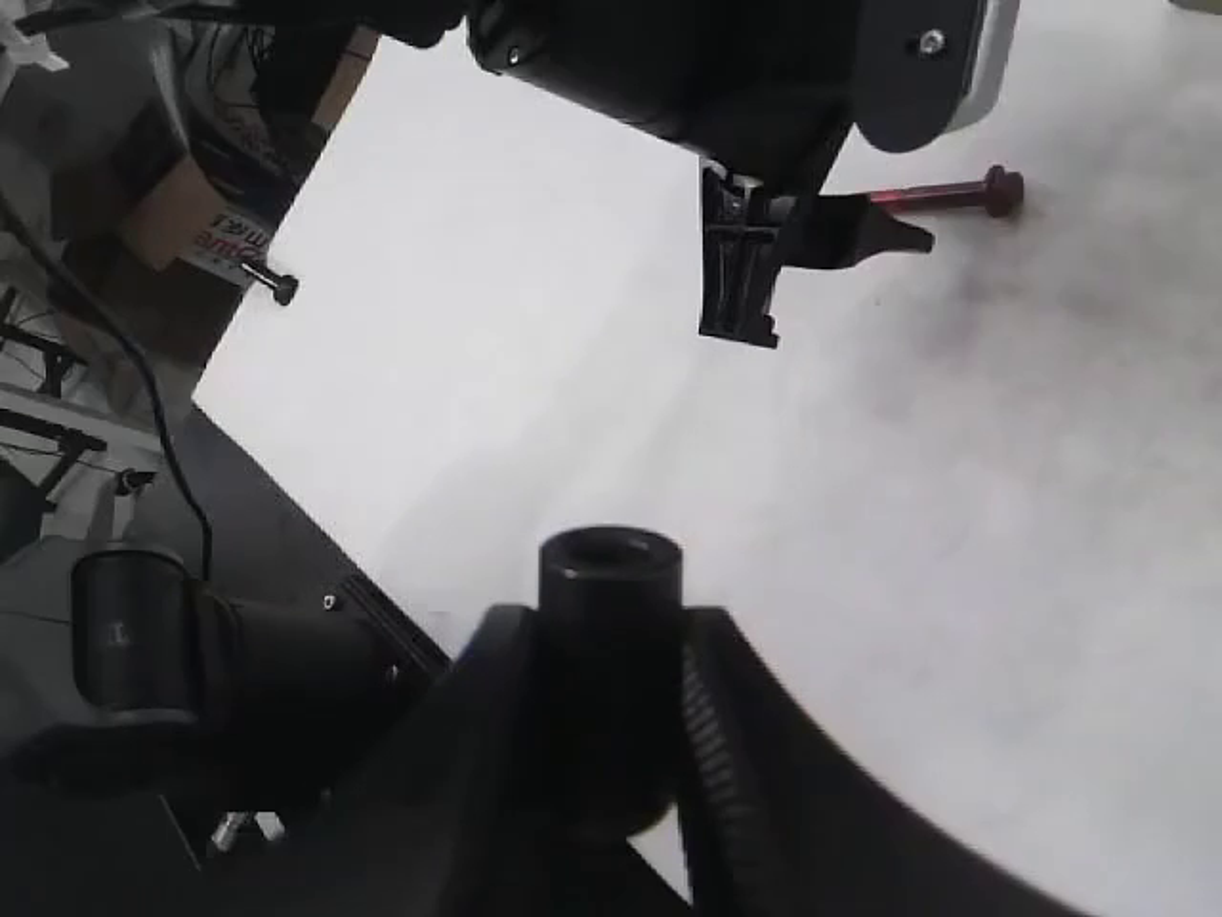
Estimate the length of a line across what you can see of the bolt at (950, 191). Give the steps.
Real size ≈ 6.0 cm
Opposite edges: (877, 191), (1024, 191)
Apparent size = 1024 - 877 = 147 px
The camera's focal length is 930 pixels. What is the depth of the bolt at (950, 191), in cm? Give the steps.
Depth = focal length · real size / apparent size = 930 · 6.0 / 147 = 38.0 cm
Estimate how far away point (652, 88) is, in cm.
25.7
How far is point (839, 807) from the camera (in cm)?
7.5
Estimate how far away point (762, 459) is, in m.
0.407
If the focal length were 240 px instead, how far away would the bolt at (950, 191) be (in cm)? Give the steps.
Depth = focal length · real size / apparent size = 240 · 6.0 / 147 = 9.8 cm
